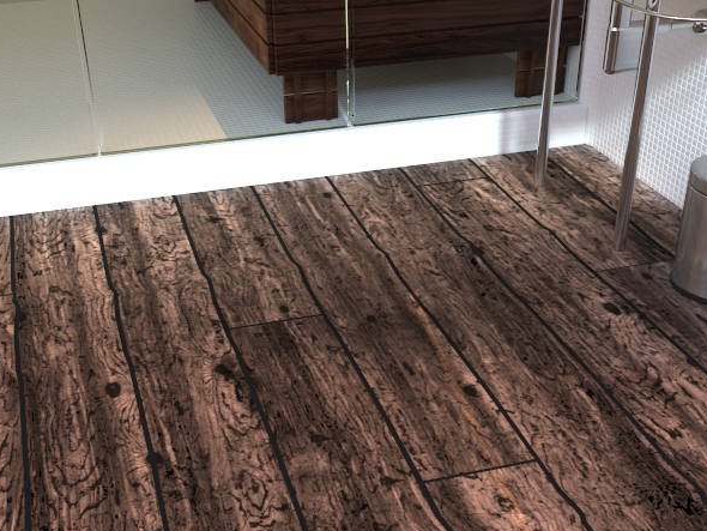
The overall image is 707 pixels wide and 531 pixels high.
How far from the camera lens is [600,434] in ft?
6.22

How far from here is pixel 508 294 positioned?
2.35m

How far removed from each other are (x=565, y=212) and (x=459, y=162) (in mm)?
426

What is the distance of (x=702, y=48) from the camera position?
2541 mm

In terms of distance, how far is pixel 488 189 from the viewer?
2.86m

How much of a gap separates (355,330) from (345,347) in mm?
68

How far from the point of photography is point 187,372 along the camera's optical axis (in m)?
2.08

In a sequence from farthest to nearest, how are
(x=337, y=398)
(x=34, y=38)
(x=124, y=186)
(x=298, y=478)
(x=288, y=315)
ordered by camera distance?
(x=124, y=186) > (x=34, y=38) > (x=288, y=315) > (x=337, y=398) > (x=298, y=478)

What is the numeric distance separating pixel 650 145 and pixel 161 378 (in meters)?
1.49

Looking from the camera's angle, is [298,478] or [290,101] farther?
[290,101]

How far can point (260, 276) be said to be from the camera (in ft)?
7.98

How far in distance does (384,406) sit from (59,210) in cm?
122

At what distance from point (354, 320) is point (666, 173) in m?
1.03

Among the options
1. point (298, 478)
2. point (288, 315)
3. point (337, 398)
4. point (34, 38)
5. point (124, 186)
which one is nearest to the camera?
point (298, 478)

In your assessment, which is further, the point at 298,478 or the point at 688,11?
the point at 688,11

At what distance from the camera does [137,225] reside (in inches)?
106

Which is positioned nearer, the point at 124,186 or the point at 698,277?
the point at 698,277

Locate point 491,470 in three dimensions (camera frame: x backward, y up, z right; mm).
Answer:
(-1809, -348, 235)

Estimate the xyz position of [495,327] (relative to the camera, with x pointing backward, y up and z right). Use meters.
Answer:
(-2.22, -0.13, 0.30)

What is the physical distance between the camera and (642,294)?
234 centimetres

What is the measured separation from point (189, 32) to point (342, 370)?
106cm

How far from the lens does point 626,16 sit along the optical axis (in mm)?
2360

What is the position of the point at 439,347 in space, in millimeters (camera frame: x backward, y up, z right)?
(-2155, -165, 173)
